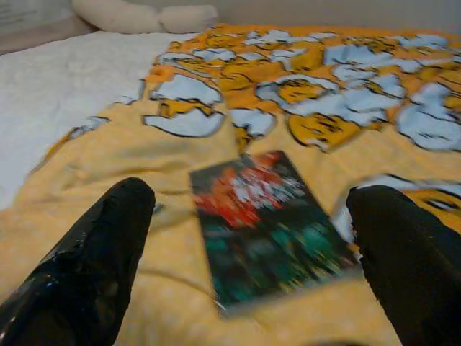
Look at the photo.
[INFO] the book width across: 13.3cm
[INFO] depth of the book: 32.1cm
